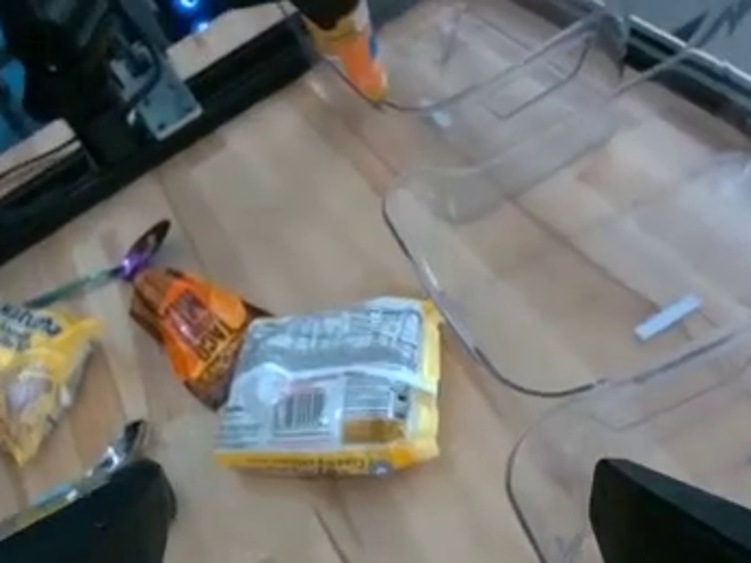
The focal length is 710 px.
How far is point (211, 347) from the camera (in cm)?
49.9
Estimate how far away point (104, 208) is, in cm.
65.0
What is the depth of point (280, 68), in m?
0.65
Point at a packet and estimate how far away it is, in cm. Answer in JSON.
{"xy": [330, 410], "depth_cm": 39.5}
